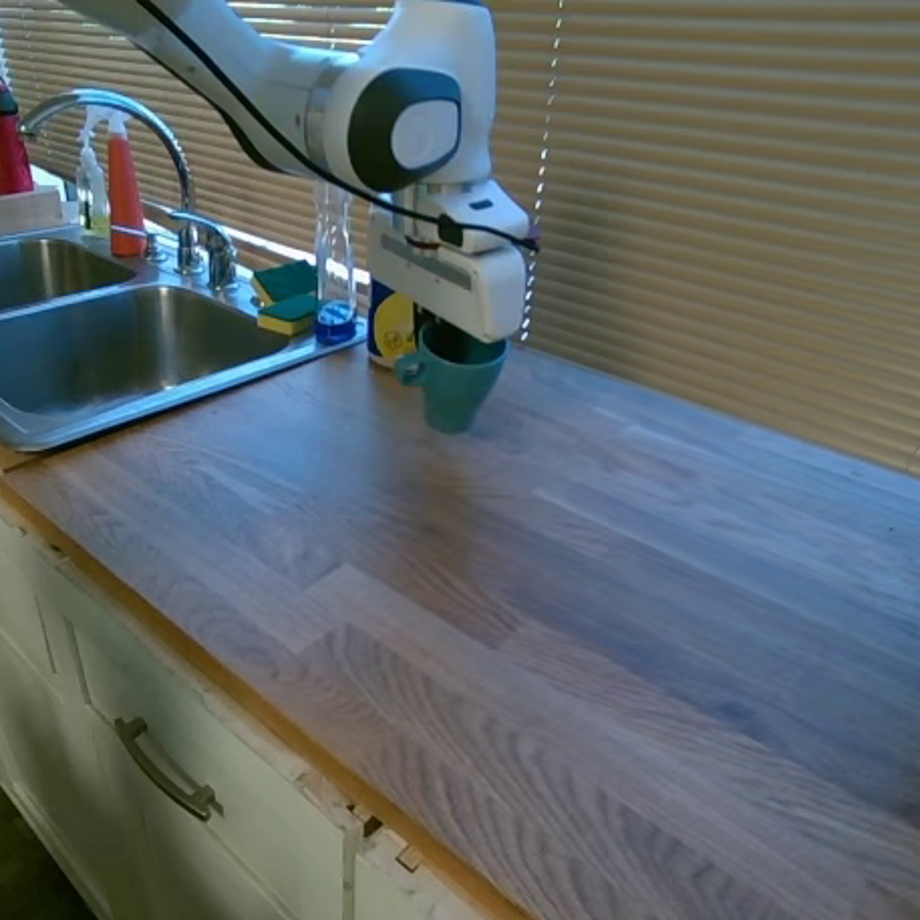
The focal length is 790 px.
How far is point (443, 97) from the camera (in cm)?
56.3
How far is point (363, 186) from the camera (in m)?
0.586
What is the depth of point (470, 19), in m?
0.580
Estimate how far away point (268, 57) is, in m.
0.603
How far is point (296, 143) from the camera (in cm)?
60.1
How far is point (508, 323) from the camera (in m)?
0.665
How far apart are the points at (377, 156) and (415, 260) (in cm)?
18.5
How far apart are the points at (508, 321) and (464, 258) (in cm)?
6.4
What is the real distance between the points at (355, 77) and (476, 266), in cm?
17.2
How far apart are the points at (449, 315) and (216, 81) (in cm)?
27.2
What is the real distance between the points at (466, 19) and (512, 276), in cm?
19.0
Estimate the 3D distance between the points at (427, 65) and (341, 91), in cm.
6.7
